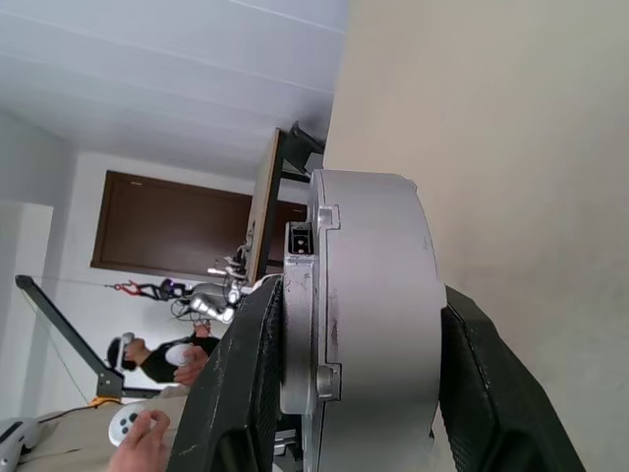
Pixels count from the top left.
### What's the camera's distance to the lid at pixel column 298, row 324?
82 millimeters or so.

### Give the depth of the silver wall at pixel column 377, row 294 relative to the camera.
It's about 76 millimeters away.

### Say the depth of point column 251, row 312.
I'd estimate 78 millimeters.

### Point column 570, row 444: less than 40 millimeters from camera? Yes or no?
No

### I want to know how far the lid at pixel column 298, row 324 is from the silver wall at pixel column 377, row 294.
Roughly 18 millimeters in a straight line.

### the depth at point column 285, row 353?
Approximately 82 millimeters.

